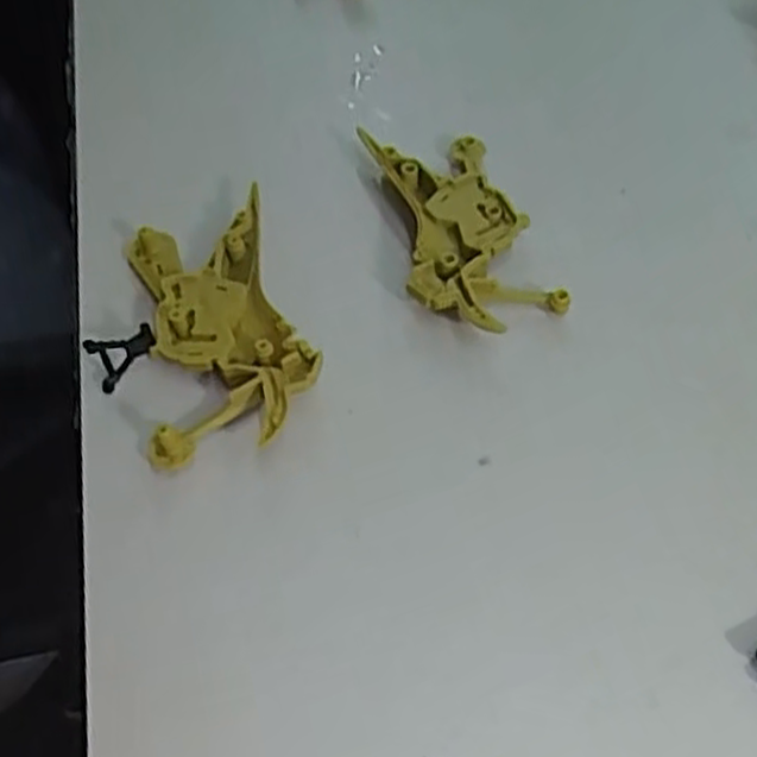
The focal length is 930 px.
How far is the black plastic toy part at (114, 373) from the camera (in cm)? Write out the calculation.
Opposite edges: (87, 353), (150, 325)
Actual size ≈ 2.1 cm
Size in the image = sqrt((150 - 87)^2 + (353 - 325)^2) = 69 px
Depth = focal length * actual size / size in the image = 930 * 2.1 / 69 = 28.3 cm
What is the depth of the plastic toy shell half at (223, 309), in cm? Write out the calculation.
Opposite edges: (143, 227), (219, 429)
Actual size ≈ 6.9 cm
Size in the image = sqrt((219 - 143)^2 + (429 - 227)^2) = 216 px
Depth = focal length * actual size / size in the image = 930 * 6.9 / 216 = 29.7 cm
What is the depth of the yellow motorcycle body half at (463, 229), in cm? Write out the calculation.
Opposite edges: (357, 129), (566, 310)
Actual size ≈ 9.9 cm
Size in the image = sqrt((566 - 357)^2 + (310 - 129)^2) = 276 px
Depth = focal length * actual size / size in the image = 930 * 9.9 / 276 = 33.4 cm
